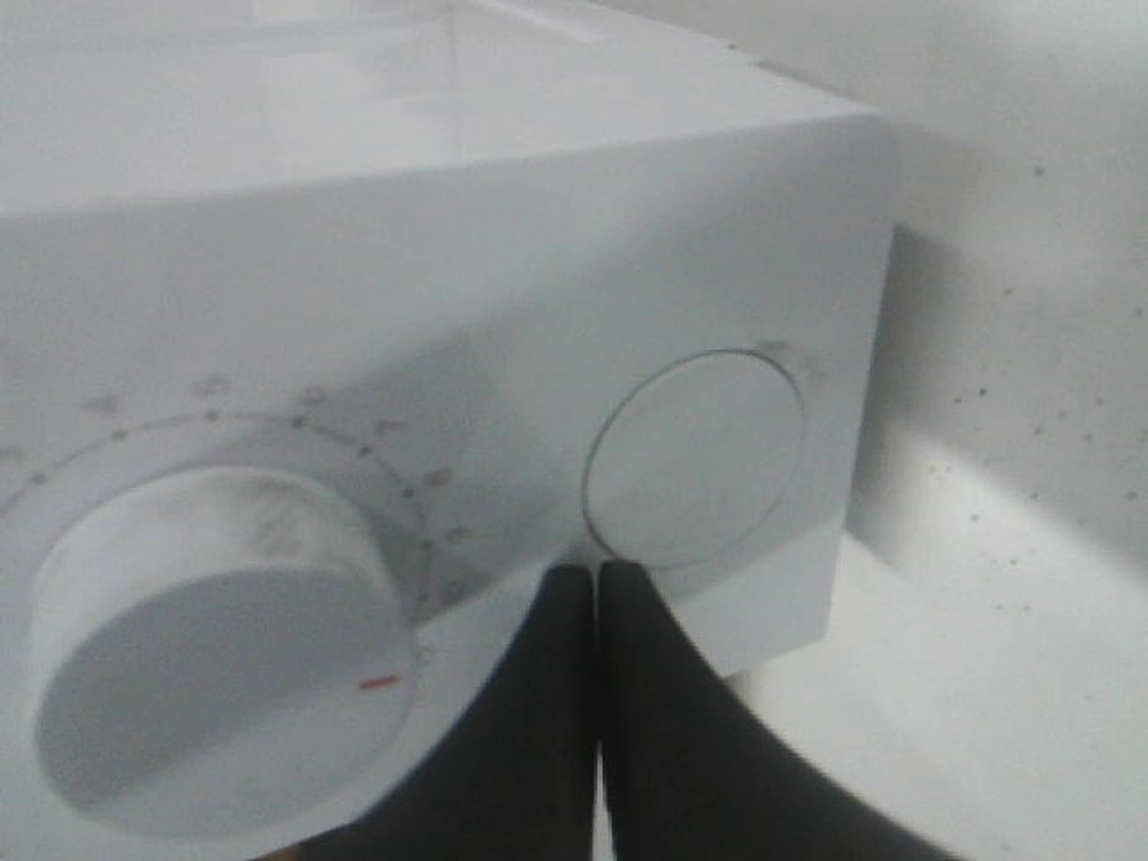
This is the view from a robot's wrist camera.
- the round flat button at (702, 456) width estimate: 3.4 cm
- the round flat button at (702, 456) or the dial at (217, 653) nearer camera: The dial
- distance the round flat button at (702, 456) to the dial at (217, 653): 6.5 cm
